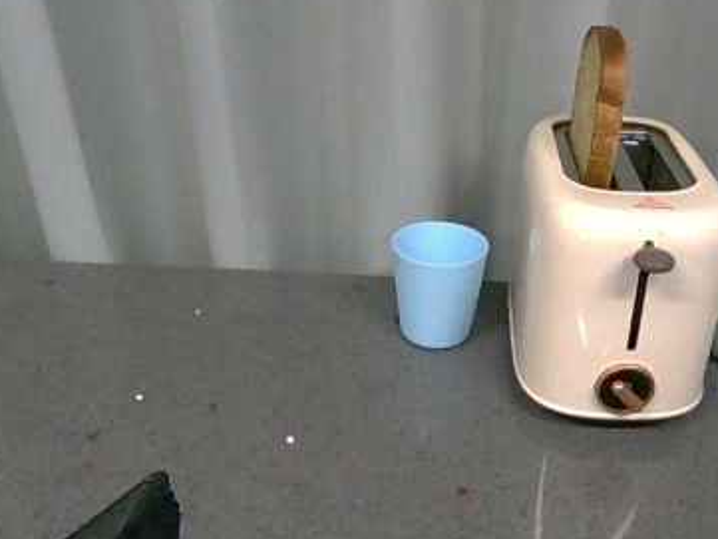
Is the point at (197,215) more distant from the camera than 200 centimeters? no
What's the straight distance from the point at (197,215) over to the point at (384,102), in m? My estimate is 0.22 meters.
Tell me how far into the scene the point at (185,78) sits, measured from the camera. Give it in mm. The camera is 702 millimeters from the point at (185,78).
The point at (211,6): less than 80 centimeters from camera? yes
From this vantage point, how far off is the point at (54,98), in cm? Roughly 71 centimeters.
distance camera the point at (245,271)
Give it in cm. 77 centimeters.
